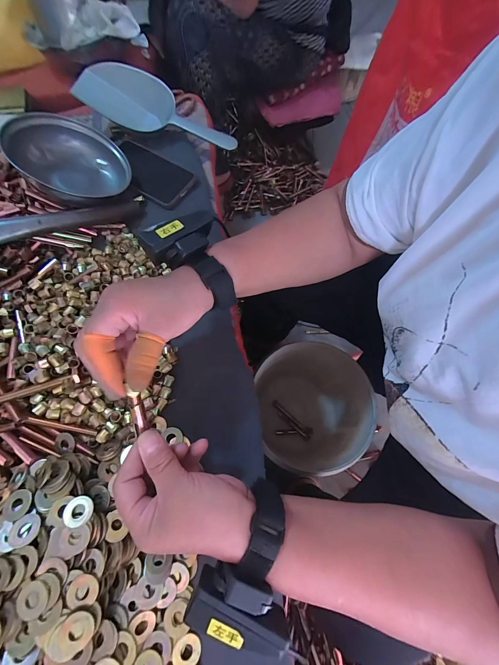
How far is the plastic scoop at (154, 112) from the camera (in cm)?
46.5
